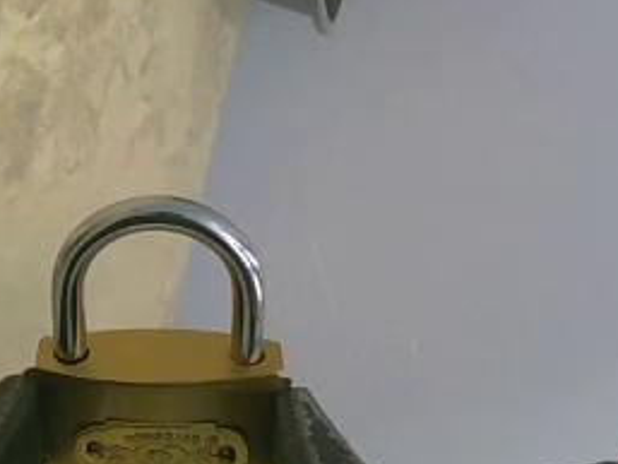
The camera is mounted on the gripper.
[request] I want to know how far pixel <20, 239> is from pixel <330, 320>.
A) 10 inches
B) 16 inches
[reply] B)
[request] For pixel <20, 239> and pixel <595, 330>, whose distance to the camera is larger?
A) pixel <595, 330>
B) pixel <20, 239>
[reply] A)
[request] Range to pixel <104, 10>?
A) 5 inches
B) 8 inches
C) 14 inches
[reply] C)
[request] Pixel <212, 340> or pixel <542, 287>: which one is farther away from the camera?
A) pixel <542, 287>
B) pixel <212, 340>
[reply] A)
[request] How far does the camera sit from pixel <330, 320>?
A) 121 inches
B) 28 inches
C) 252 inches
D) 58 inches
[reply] B)
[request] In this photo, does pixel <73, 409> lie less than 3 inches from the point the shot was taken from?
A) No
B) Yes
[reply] A)
